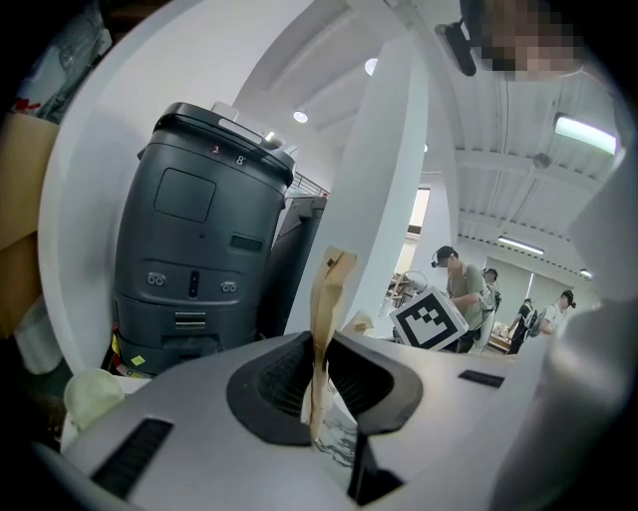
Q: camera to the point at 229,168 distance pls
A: 36.9 centimetres
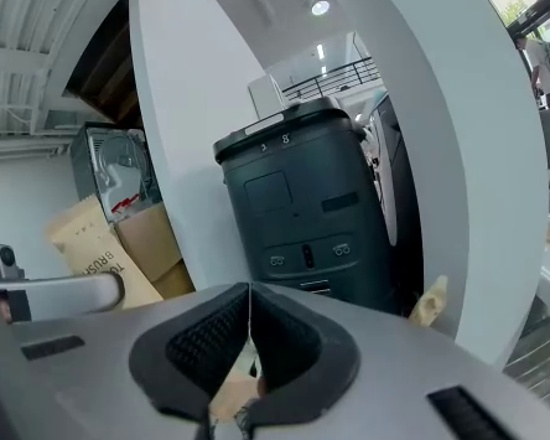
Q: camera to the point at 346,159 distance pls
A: 55.6 centimetres
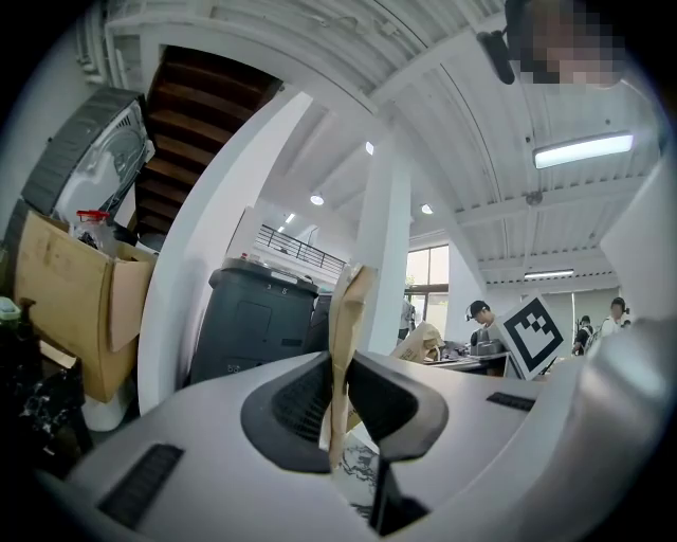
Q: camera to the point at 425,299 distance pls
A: 546.7 centimetres
